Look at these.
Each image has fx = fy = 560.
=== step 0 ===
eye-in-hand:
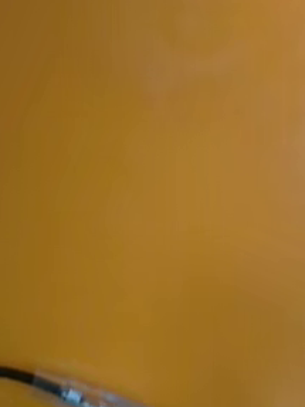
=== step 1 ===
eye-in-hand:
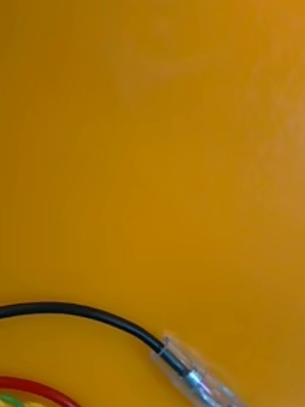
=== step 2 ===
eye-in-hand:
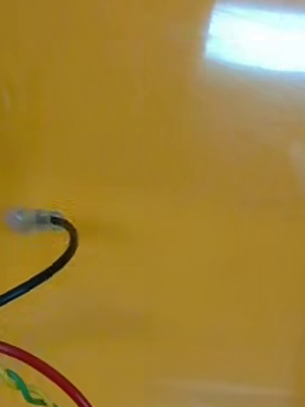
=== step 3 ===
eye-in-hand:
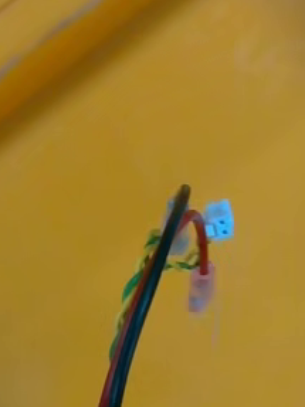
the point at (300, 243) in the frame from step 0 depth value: 9.5 centimeters
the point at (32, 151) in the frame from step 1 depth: 8.8 centimeters
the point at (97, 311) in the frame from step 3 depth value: 25.9 centimeters
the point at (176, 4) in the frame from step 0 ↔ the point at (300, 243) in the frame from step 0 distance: 4.3 centimeters
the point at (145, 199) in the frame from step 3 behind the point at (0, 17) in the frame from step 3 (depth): 7.6 centimeters
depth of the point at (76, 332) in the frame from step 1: 9.3 centimeters
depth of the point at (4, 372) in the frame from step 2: 15.9 centimeters
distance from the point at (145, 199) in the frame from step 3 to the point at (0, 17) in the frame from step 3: 10.5 centimeters
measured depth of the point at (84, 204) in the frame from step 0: 9.0 centimeters
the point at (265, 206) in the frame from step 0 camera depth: 9.3 centimeters
